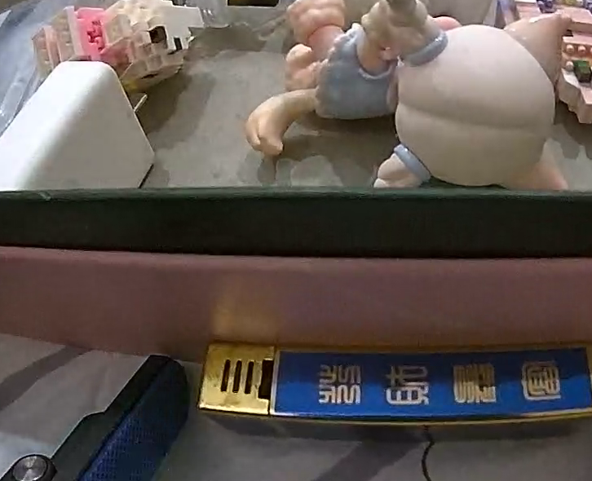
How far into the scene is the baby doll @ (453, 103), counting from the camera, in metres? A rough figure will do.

0.10 metres

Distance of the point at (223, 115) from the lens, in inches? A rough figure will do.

6 inches

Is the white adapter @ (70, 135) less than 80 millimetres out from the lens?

no

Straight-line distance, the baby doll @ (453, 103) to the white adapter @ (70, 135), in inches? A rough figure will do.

3 inches

